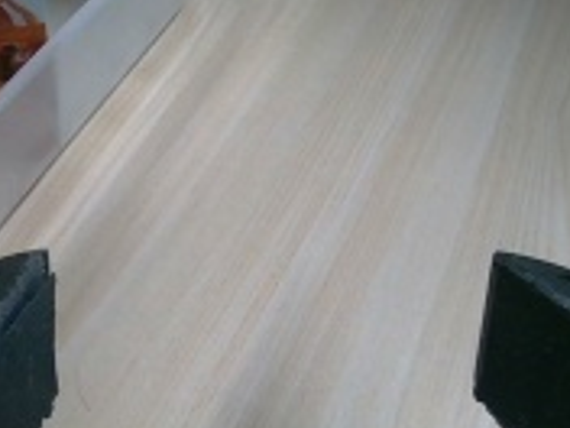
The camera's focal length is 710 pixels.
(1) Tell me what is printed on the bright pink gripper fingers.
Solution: The gripper fingers are dark, not pink.
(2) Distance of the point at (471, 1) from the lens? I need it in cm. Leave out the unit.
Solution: 30.9
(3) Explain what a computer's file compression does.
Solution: It encodes a file's data so that it takes up less storage space.
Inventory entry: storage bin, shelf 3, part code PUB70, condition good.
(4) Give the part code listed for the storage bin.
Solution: The part code is PUB70.
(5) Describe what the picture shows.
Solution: A pale wood-grain surface is seen between two dark gripper fingers, with a whitish edge or wall and something orange in the upper left corner.
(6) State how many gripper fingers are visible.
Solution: There are two gripper fingers visible.
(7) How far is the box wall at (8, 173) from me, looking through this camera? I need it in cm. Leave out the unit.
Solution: 17.9
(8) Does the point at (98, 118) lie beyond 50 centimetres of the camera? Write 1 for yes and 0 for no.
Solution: 0
